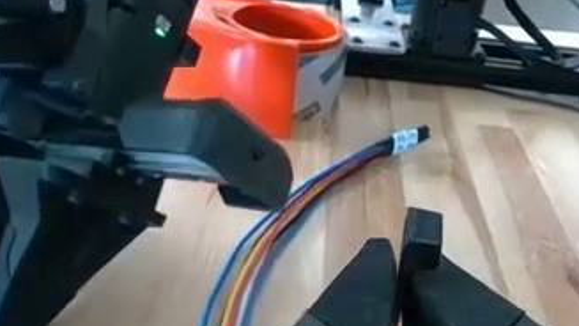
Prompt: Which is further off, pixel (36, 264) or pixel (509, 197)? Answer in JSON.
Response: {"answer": "pixel (509, 197)"}

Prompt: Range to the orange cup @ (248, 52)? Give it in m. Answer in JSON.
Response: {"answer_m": 0.349}

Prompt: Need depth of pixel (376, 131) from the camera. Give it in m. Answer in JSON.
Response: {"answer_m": 0.383}

